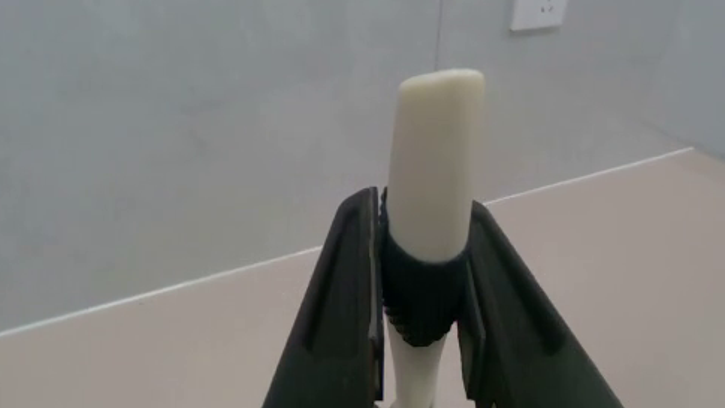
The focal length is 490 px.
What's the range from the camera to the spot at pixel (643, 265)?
633 mm.
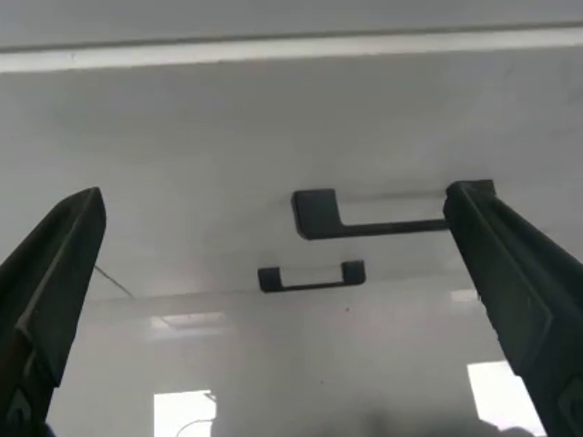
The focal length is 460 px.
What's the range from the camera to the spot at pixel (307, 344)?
661 mm.
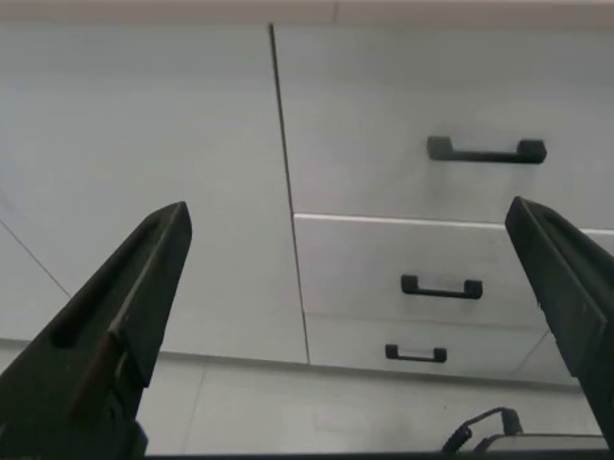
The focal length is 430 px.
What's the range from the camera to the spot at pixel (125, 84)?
363 mm.
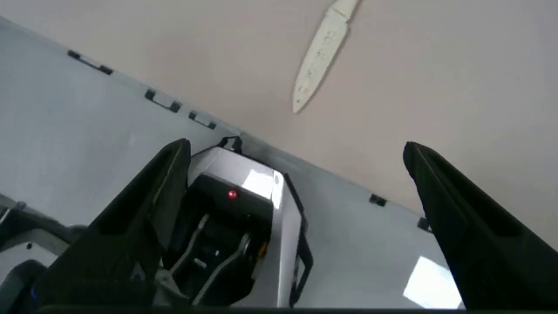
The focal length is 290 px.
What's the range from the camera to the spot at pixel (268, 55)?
280 mm.
